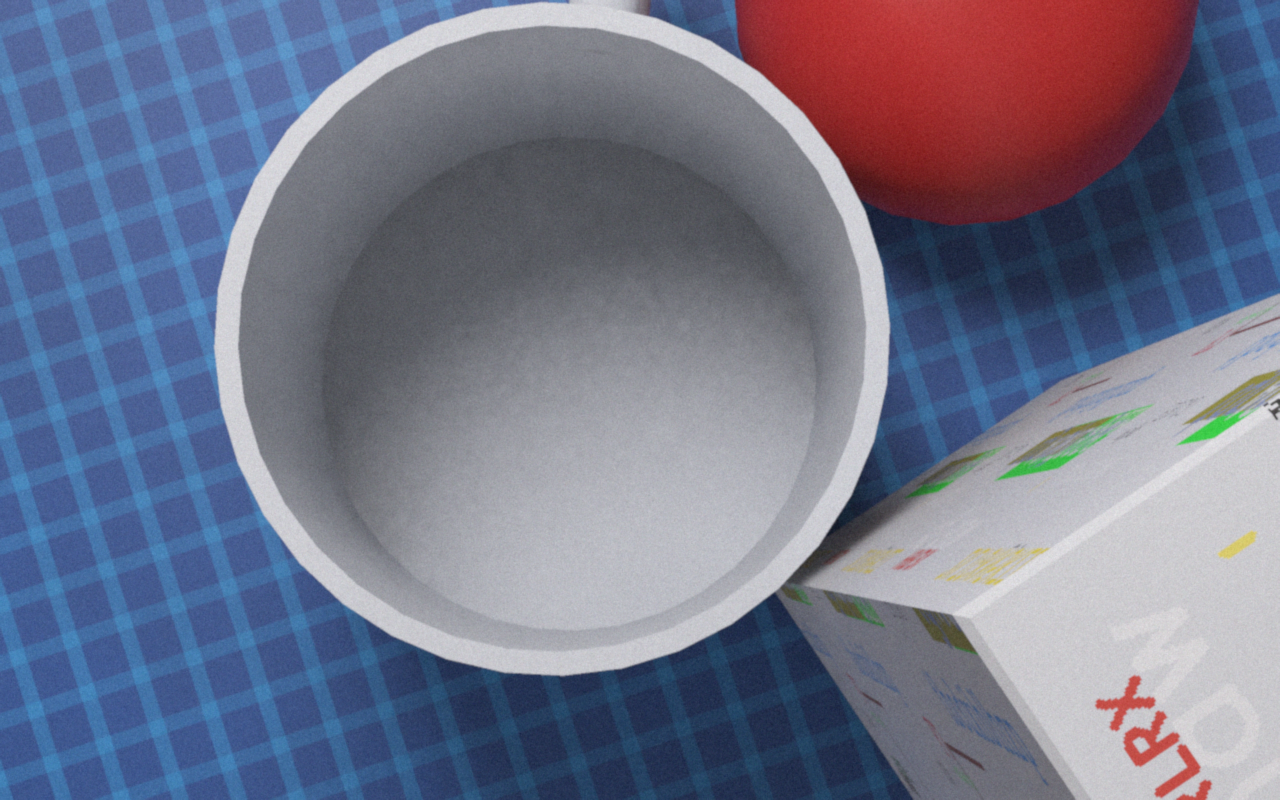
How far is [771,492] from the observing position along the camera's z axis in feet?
1.436

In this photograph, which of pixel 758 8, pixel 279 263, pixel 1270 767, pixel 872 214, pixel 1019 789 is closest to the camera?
pixel 1270 767

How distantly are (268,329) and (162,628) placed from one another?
87 millimetres

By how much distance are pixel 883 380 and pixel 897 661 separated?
0.083 metres

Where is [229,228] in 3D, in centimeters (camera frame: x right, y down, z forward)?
(-6.8, -2.8, 44.4)

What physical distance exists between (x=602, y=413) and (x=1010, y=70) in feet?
0.310

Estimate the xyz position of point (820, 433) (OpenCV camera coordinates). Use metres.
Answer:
(0.028, 0.005, 0.411)

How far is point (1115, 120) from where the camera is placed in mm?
394

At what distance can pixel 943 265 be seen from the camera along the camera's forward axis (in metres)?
0.444

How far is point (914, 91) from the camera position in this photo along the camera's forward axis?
0.386 m

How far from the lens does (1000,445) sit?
0.366 meters

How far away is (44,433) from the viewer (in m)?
0.442

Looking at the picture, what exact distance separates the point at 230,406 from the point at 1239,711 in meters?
0.187

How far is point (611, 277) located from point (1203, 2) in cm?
10.9

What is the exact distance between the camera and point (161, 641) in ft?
1.444

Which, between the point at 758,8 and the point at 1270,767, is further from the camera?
the point at 758,8

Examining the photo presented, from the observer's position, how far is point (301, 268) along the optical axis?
392 mm

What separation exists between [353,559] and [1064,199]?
125 mm

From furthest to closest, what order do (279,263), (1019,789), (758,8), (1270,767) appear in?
(758,8) → (279,263) → (1019,789) → (1270,767)

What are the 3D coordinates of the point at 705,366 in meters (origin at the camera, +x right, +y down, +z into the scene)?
(0.011, -0.005, 0.439)

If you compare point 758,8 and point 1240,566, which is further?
point 758,8

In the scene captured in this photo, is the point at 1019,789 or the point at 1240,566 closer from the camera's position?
the point at 1240,566

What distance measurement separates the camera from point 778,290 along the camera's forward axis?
1.442ft
